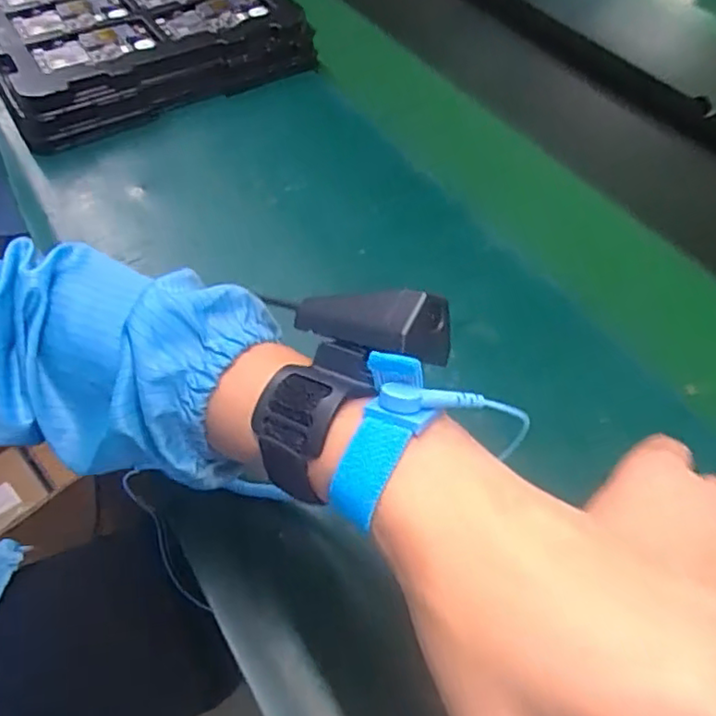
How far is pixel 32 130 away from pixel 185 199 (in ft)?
0.534

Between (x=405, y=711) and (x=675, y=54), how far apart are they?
44.03 inches

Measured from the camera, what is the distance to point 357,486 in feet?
0.794

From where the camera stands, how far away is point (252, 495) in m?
0.414

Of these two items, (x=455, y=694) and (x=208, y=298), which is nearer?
(x=455, y=694)

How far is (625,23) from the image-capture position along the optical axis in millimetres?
1071

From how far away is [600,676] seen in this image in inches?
7.57

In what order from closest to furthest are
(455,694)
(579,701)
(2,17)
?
(579,701) → (455,694) → (2,17)

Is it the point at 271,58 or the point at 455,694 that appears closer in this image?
the point at 455,694

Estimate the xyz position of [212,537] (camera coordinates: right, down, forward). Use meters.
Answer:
(-0.098, 0.117, 0.417)

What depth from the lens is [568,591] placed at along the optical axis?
0.213 m

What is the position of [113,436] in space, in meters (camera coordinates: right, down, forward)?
(-0.117, 0.037, 0.291)

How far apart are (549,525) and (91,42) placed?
0.661 meters

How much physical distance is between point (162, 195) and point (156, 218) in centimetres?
2.4

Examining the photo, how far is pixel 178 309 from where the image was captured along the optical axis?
0.915 feet

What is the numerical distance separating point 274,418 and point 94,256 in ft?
0.558

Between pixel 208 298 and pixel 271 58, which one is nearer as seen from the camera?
pixel 208 298

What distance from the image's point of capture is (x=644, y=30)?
1066 mm

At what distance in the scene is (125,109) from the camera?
59.7 centimetres

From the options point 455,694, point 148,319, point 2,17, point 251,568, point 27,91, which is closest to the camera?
point 455,694

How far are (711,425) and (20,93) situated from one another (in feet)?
2.237

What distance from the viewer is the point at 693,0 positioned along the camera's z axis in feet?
3.289

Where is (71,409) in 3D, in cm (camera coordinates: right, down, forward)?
(-14.9, 2.7, 31.3)
